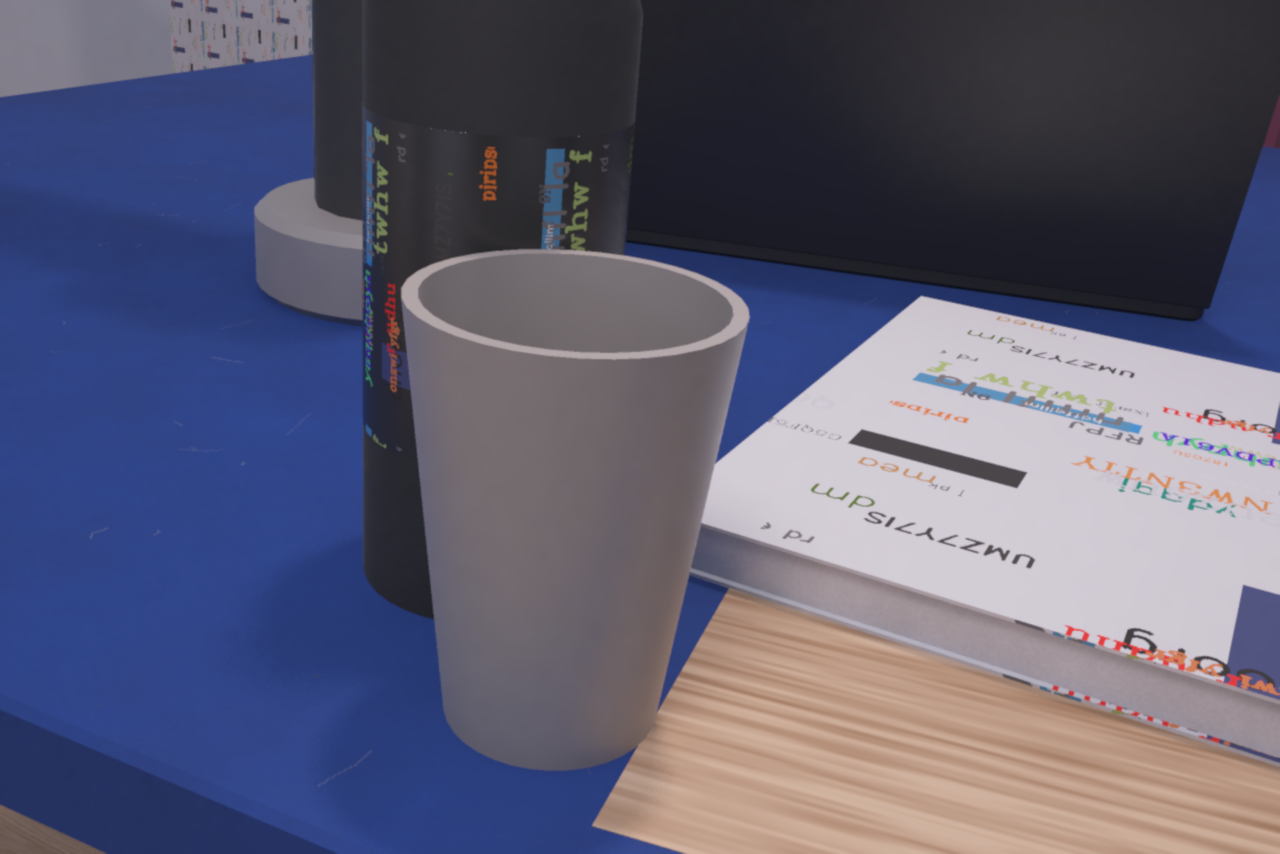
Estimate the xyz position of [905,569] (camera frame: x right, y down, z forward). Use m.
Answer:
(0.064, 0.035, 0.321)

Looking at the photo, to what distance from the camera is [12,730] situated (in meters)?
0.272

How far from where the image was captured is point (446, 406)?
0.766ft

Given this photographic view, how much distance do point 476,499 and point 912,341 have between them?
0.279 m

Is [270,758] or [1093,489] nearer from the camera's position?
[270,758]

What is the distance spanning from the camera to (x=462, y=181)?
27.1cm

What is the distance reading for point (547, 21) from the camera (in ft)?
0.854

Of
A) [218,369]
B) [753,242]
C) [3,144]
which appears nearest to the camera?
[218,369]

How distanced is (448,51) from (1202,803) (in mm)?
216

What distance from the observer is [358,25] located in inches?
18.62

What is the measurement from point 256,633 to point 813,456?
0.162m

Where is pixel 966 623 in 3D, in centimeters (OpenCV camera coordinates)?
(7.7, 4.6, 31.1)

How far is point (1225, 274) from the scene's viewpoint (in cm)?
67.1

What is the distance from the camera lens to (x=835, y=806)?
261 millimetres

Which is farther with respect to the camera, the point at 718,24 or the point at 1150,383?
the point at 718,24

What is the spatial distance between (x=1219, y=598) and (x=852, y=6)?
1.030 feet

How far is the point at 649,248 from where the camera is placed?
0.628 m

